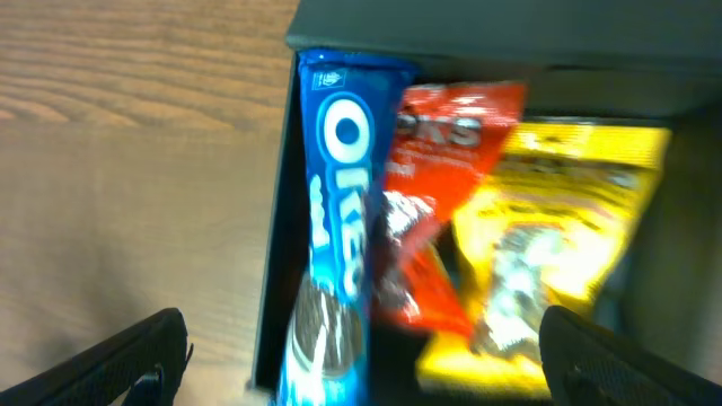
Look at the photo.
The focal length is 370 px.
Query: Along the line the hand is pointing, how far ahead of the fingertips does the packet @ (x=545, y=224) lie?
Result: roughly 0.095 m
Query: lateral offset of the packet @ (x=545, y=224) from the gripper fingers?
Result: 0.096 m to the right
